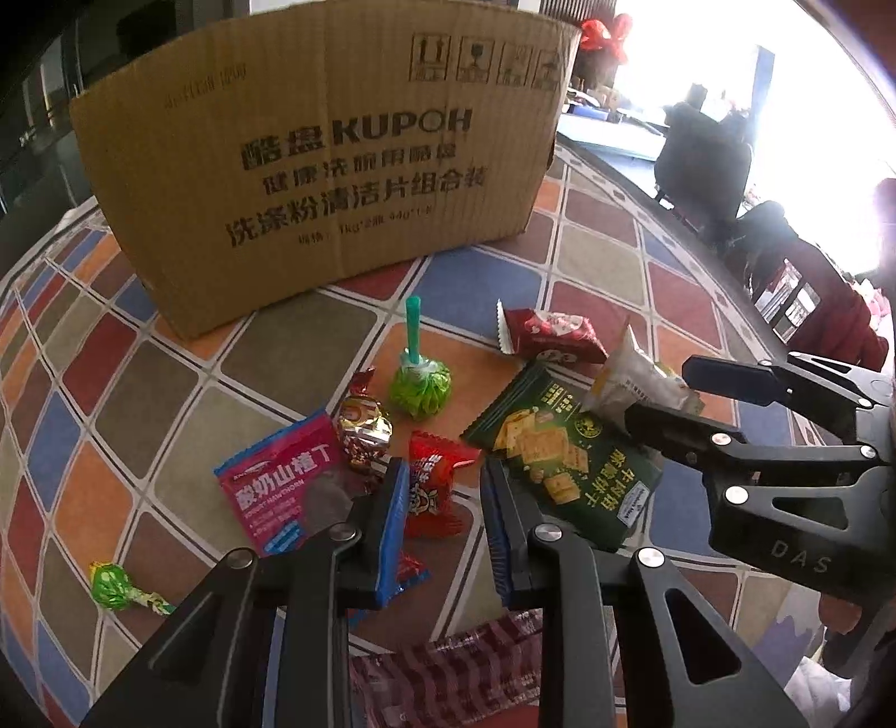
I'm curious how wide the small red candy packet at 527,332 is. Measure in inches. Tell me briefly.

1.0 inches wide.

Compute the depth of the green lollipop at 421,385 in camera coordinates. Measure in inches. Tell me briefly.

Roughly 5.1 inches.

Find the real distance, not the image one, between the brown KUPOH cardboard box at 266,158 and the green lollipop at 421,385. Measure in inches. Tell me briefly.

About 4.4 inches, straight-line.

